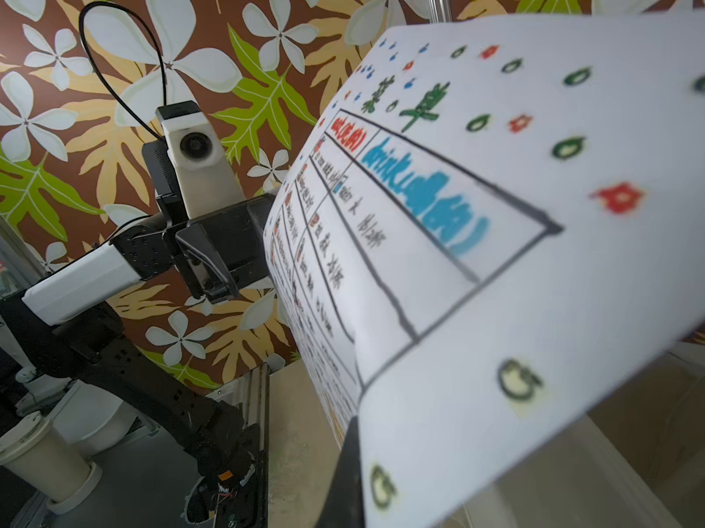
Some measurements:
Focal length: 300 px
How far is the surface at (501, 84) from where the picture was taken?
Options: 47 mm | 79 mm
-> 79 mm
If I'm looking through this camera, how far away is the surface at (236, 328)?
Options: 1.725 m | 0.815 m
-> 0.815 m
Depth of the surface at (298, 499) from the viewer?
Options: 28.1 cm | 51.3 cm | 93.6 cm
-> 51.3 cm
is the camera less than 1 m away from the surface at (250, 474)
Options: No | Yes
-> Yes
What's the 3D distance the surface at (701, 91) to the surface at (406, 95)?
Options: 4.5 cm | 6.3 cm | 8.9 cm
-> 8.9 cm
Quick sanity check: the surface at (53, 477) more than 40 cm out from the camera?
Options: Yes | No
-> Yes
